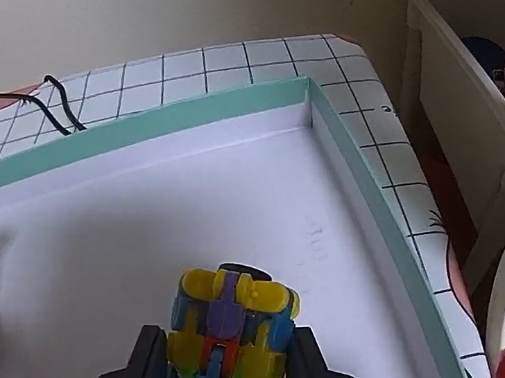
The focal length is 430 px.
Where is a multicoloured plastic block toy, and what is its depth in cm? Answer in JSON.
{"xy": [231, 317], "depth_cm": 11.0}
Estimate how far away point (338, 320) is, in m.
0.15
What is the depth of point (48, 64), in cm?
37.0
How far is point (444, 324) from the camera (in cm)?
11.6
